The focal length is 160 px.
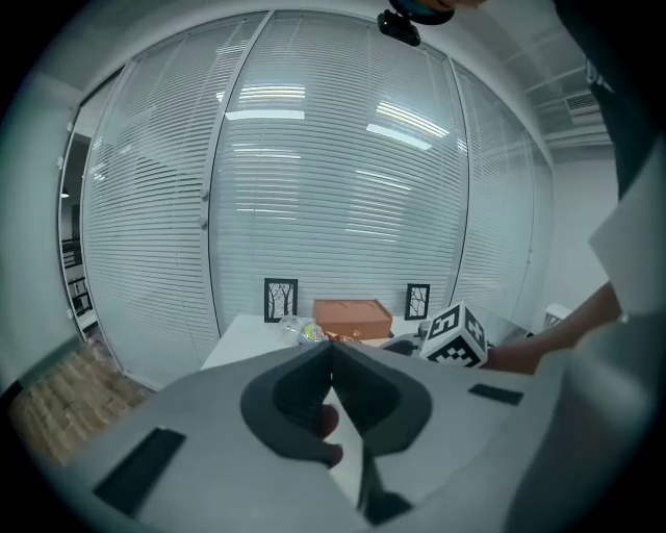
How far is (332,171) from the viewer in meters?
0.484

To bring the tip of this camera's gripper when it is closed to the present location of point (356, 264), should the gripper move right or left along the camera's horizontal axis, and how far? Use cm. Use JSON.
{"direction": "right", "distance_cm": 7.5}

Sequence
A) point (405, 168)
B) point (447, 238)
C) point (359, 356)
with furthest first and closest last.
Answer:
point (447, 238)
point (405, 168)
point (359, 356)

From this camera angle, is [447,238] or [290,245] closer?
[290,245]

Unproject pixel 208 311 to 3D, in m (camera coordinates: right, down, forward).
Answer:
(-0.480, 0.183, 0.500)

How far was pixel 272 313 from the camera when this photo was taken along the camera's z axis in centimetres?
50.2

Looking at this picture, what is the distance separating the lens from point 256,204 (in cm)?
46.8

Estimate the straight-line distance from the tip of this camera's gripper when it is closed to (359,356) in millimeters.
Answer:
27

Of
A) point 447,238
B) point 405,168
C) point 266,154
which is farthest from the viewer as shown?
point 447,238

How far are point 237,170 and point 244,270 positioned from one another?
0.343m

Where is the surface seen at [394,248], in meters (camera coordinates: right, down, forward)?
(0.235, -0.061, 0.576)

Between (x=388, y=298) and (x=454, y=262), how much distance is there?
0.380 meters

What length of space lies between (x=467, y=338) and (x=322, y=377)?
6.47 inches

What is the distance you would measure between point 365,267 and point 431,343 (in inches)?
16.31

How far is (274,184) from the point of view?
0.464 m

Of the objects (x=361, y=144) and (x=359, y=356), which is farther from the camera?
(x=361, y=144)

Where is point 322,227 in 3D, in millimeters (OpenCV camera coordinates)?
(-38, -124, 518)

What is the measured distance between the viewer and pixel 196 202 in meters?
0.424

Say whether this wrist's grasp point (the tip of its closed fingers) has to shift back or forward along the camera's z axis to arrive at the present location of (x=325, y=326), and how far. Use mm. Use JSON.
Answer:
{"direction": "forward", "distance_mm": 320}

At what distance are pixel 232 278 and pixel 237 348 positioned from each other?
24.9 centimetres

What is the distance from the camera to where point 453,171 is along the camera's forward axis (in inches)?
21.67

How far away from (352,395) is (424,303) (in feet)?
2.158

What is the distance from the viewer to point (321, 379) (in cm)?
8.9

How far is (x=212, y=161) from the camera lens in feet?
1.301

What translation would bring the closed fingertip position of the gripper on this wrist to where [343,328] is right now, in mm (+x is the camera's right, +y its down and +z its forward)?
(23, 135, 331)

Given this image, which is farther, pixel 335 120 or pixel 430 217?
pixel 430 217

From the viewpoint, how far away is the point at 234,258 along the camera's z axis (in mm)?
491
